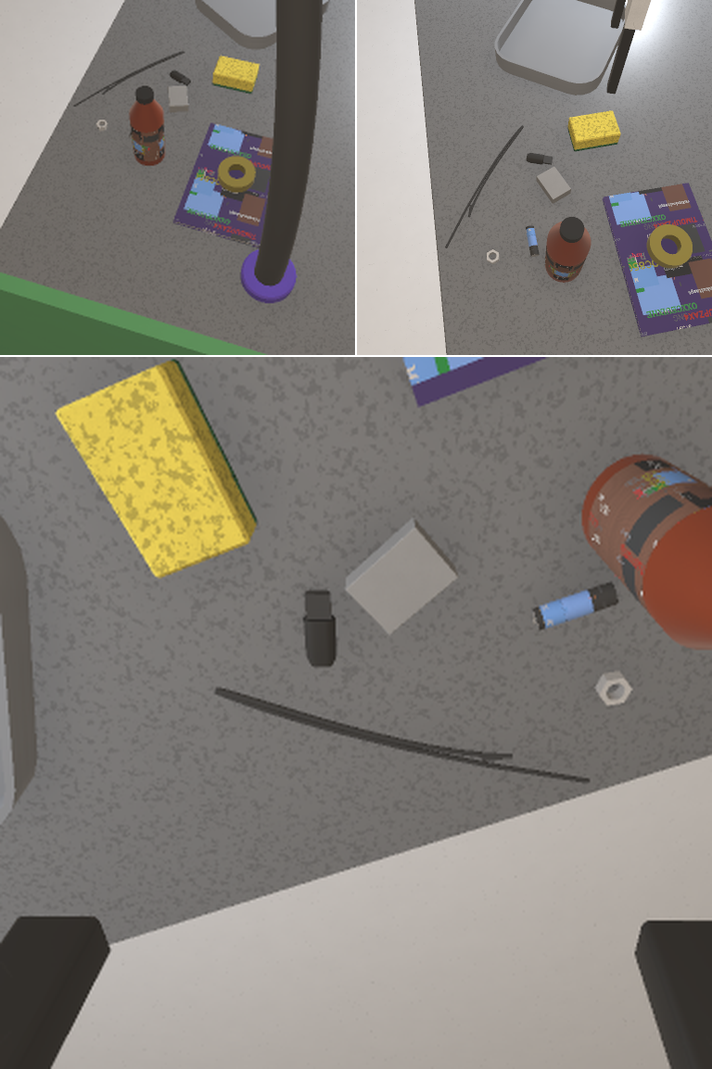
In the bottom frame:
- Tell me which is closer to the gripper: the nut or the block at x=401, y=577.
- closer: the block
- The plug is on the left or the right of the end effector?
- Easy: left.
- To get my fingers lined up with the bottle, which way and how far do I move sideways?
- Maybe 0.12 m to the right.
